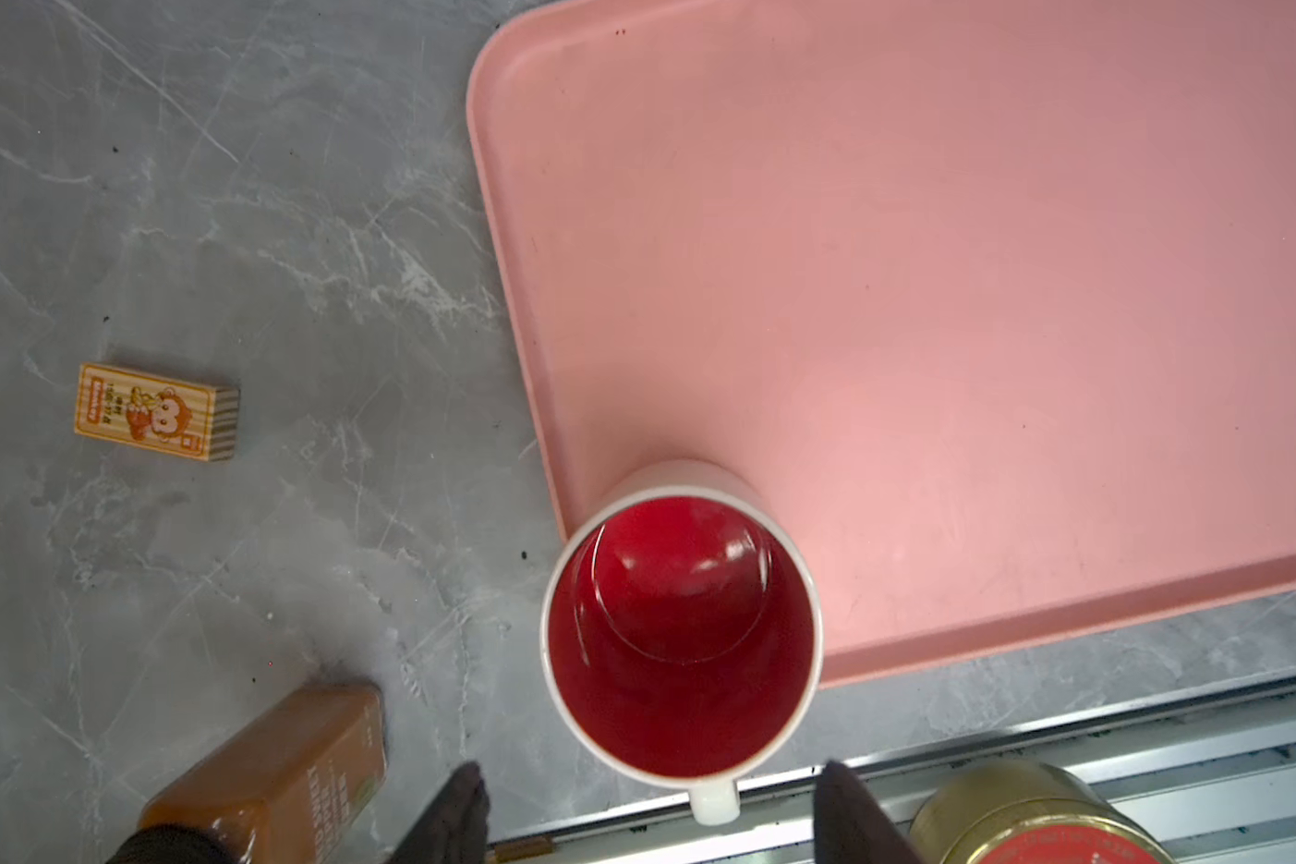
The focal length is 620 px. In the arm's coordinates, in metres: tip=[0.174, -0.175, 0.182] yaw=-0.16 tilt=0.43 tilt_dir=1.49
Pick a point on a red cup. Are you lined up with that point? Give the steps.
Red cup: pixel (683, 609)
Going straight down, the gripper lands at: (659, 563)
Error right in the picture: about 0.010 m
Error up in the picture: about -0.018 m
Picture right, in the arm's axes = (cos(yaw), sin(yaw)) = (cos(-0.16), sin(-0.16)) = (0.987, -0.159)
Picture up, in the arm's axes = (-sin(yaw), cos(yaw)) = (0.159, 0.987)
Move = error right * picture right + error up * picture up = 0.010 * (0.987, -0.159) + (-0.018) * (0.159, 0.987) = (0.007, -0.019) m
Target = tip + move = (0.174, -0.175) + (0.007, -0.019) = (0.181, -0.194) m
Length of the move = sqrt(0.007^2 + (-0.019)^2) = 0.02025 m
Lined up (within 0.02 m)? 0.02025 >= 0.02, so no
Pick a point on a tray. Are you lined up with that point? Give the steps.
Tray: pixel (1034, 228)
Going straight down, the gripper lands at: (659, 563)
Error right in the picture: about 0.149 m
Error up in the picture: about 0.126 m
Picture right, in the arm's axes = (cos(yaw), sin(yaw)) = (cos(-0.16), sin(-0.16)) = (0.987, -0.159)
Picture up, in the arm's axes = (-sin(yaw), cos(yaw)) = (0.159, 0.987)
Move = error right * picture right + error up * picture up = 0.149 * (0.987, -0.159) + 0.126 * (0.159, 0.987) = (0.167, 0.101) m
Target = tip + move = (0.174, -0.175) + (0.167, 0.101) = (0.341, -0.074) m
Length of the move = sqrt(0.167^2 + 0.101^2) = 0.195 m
Lined up (within 0.02 m)? 0.195 >= 0.02, so no
